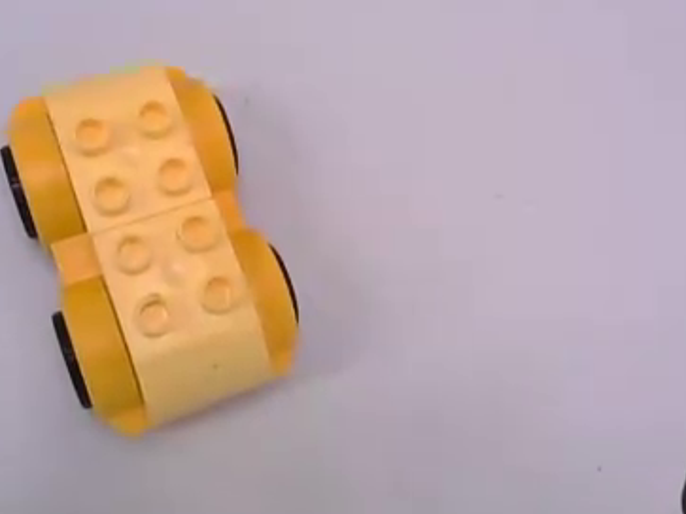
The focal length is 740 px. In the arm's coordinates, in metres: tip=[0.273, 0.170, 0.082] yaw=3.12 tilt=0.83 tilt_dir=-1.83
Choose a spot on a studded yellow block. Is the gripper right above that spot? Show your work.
Studded yellow block: at (176, 318)
Spot straight below the gripper: (220, 471)
Offset right in the picture ≈ -0.017 m
Offset up in the picture ≈ 0.035 m
Picture right, in the arm's axes = (cos(yaw), sin(yaw)) = (cos(3.12), sin(3.12)) = (-1.000, 0.022)
Picture up, in the arm's axes = (-sin(yaw), cos(yaw)) = (-0.022, -1.000)
Move = offset right × picture right + offset up × picture up = -0.017 × (-1.000, 0.022) + 0.035 × (-0.022, -1.000) = (0.016, -0.035) m
New position = tip + move = (0.273, 0.170) + (0.016, -0.035) = (0.289, 0.135) m
Distance to move = √(0.016² + (-0.035)²) = 0.038 m
Lined up (within 0.02 m)? 0.038 ≥ 0.02, so no
